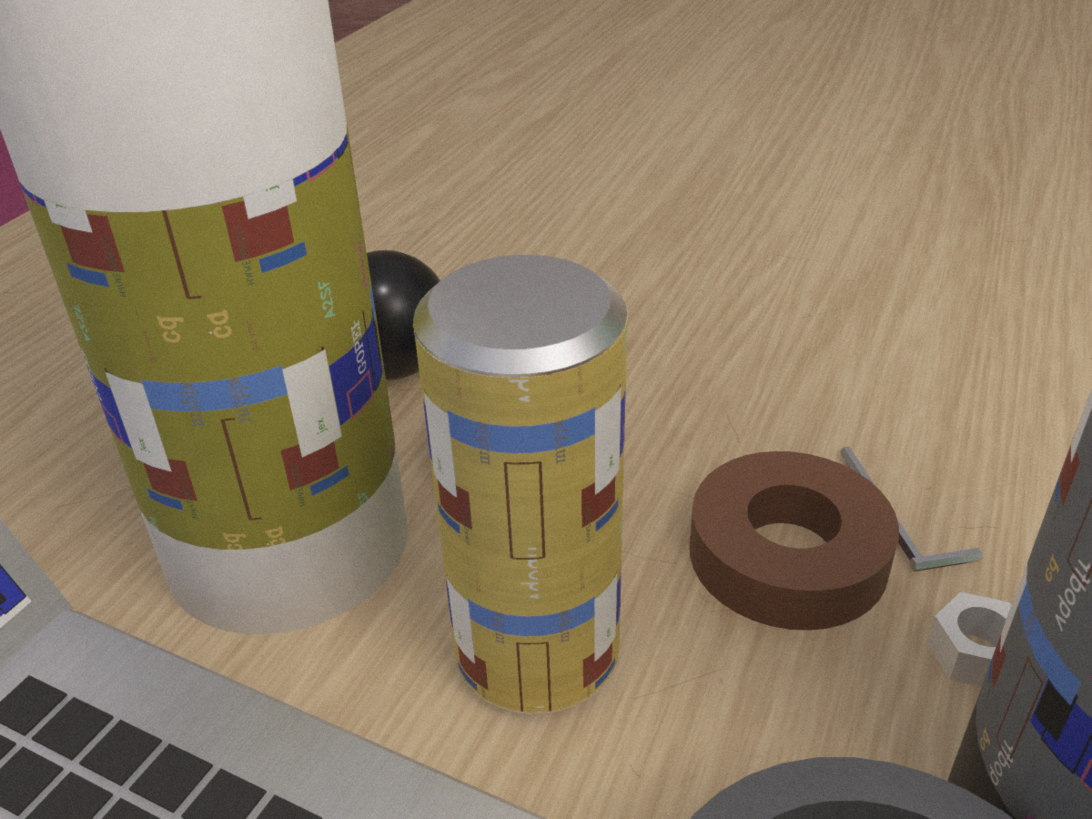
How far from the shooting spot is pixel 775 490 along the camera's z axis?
0.365m

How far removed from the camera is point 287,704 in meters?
0.303

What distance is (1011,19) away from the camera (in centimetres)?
84.7

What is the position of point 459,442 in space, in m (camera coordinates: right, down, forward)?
(-0.021, 0.008, 0.249)

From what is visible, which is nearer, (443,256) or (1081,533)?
(1081,533)

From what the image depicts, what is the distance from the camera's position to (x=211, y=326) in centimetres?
26.7

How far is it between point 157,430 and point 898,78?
2.086 ft

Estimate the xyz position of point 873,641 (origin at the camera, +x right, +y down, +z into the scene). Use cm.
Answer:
(10.7, 7.6, 33.0)

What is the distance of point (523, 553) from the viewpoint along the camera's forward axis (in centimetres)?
26.5

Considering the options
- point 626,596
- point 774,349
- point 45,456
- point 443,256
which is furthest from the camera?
point 443,256

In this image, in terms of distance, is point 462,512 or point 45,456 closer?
point 462,512

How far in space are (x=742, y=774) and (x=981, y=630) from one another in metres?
0.098

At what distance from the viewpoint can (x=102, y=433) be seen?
430mm

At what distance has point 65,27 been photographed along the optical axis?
8.64 inches

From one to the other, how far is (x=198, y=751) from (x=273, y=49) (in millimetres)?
193

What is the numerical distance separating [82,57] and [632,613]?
0.230 metres

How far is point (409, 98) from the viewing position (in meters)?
0.737

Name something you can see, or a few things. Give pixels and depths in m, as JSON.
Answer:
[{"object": "nut", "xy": [967, 621], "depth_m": 0.327}]
